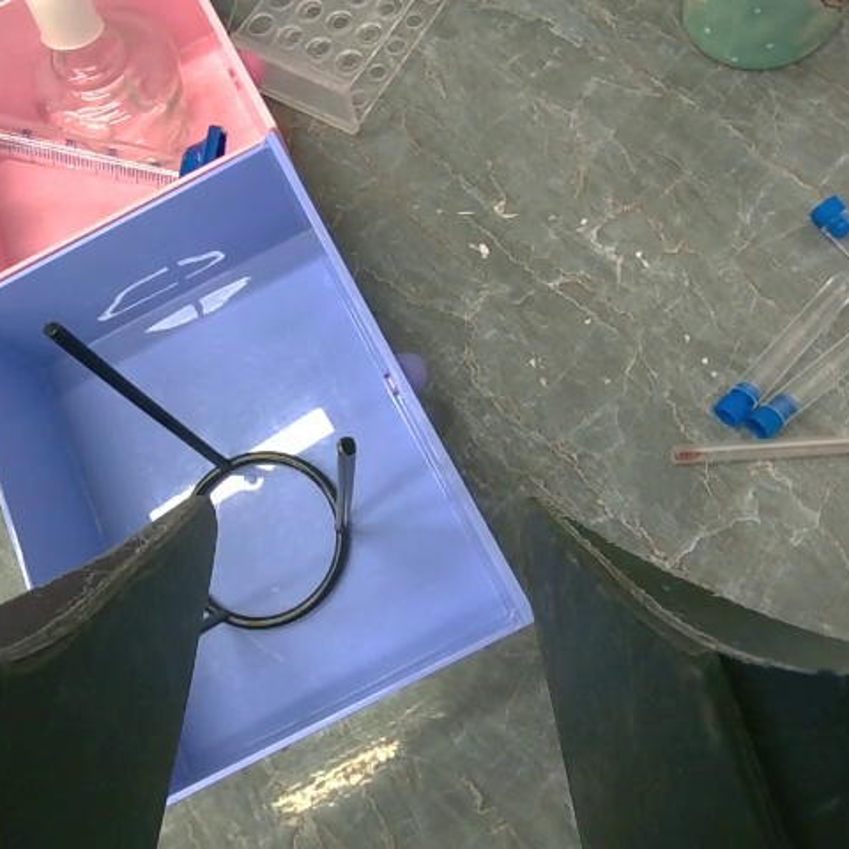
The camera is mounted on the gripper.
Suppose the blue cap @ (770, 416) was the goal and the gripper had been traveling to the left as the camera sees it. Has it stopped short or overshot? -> Overshot
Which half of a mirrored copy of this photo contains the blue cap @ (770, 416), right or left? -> Left
